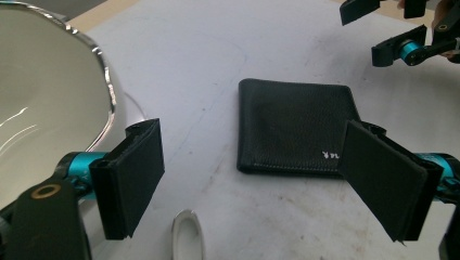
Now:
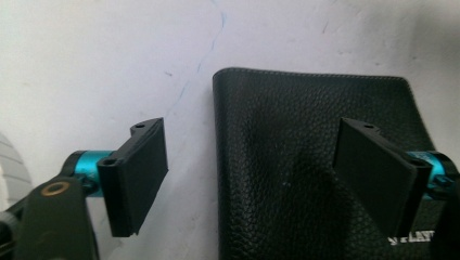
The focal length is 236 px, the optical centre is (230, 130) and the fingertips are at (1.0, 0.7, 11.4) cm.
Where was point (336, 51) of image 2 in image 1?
[313, 75]
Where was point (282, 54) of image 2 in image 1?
[279, 75]
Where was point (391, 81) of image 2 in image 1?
[338, 87]
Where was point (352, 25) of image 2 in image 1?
[324, 61]
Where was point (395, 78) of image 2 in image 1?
[341, 86]
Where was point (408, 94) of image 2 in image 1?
[349, 95]
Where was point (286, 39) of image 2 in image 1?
[283, 68]
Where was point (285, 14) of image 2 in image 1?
[283, 55]
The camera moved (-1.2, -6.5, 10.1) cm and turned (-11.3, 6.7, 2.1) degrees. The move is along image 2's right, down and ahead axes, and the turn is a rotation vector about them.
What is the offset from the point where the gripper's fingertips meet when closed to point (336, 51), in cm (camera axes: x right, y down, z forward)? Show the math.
In image 1: (313, 75)
Lens distortion: small
Corrected for the turn = (313, 75) rotated by (11.3, -6.7, -2.1) degrees = (285, 23)
Shift in x = 285 - 336 = -51 px
Pixels from centre = 285 - 230 = 55 px
Depth = (focal length * move right - pixels from centre * move ahead) / shift = (236 * (-1.2) - 55 * 10.1) / (-51) = (-283.2 - 555.5) / (-51) = -838.7 / (-51) = 16.4 cm
Right of the camera = (x - centre x) * depth / focal length = (336 - 230) * 16.4 / 236 = 7.4 cm
Down from the camera = (y - centre y) * depth / focal length = (51 - 130) * 16.4 / 236 = -5.5 cm
Offset = (right, down, depth) - fingertips = (7.4, -5.5, 16.4) - (1.0, 0.7, 11.4) = (6.4, -6.2, 5.0) cm
Would the fingertips close on that exact spot? no
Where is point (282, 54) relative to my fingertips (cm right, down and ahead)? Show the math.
In image 1: (279, 75)
Lens distortion: small
Corrected for the turn = (279, 75) rotated by (11.3, -6.7, -2.1) degrees = (250, 23)
Shift in x = 250 - 282 = -32 px
Pixels from centre = 250 - 230 = 20 px
Depth = (focal length * move right - pixels from centre * move ahead) / shift = (236 * (-1.2) - 20 * 10.1) / (-32) = (-283.2 - 202) / (-32) = -485.2 / (-32) = 15.2 cm
Right of the camera = (x - centre x) * depth / focal length = (282 - 230) * 15.2 / 236 = 3.3 cm
Down from the camera = (y - centre y) * depth / focal length = (54 - 130) * 15.2 / 236 = -4.9 cm
Offset = (right, down, depth) - fingertips = (3.3, -4.9, 15.2) - (1.0, 0.7, 11.4) = (2.3, -5.6, 3.8) cm
Would the fingertips close on that exact spot? no
